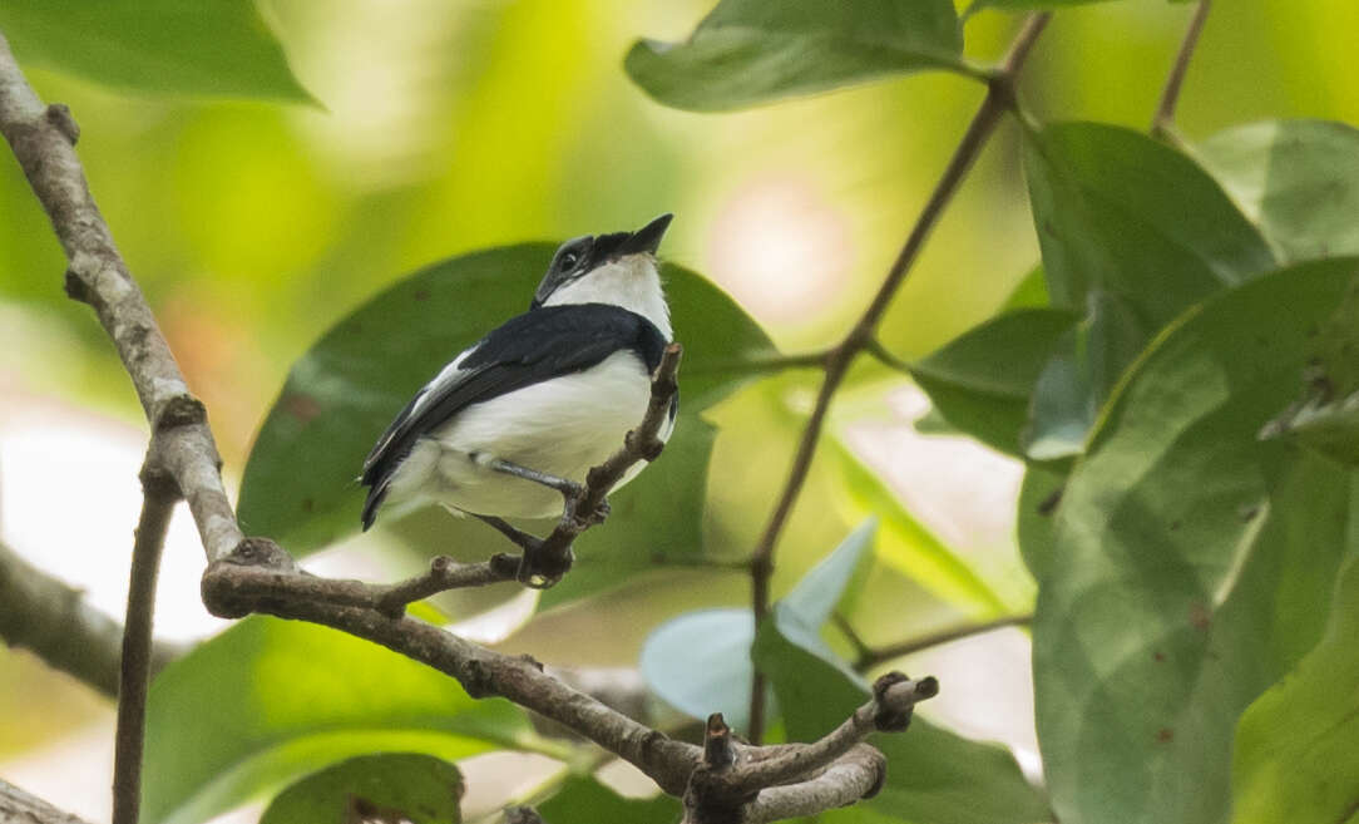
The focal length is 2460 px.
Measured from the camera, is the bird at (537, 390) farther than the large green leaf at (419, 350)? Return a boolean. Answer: false
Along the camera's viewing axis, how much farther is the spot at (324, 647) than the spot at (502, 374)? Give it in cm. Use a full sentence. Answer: Along the optical axis, the spot at (324, 647) is offset behind the spot at (502, 374) by 10.0 centimetres.
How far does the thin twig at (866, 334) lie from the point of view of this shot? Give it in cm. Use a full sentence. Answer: The thin twig at (866, 334) lies at roughly 60.6 centimetres from the camera.
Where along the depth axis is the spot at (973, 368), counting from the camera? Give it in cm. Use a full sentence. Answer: Looking through the camera, the spot at (973, 368) is about 60.4 centimetres away.
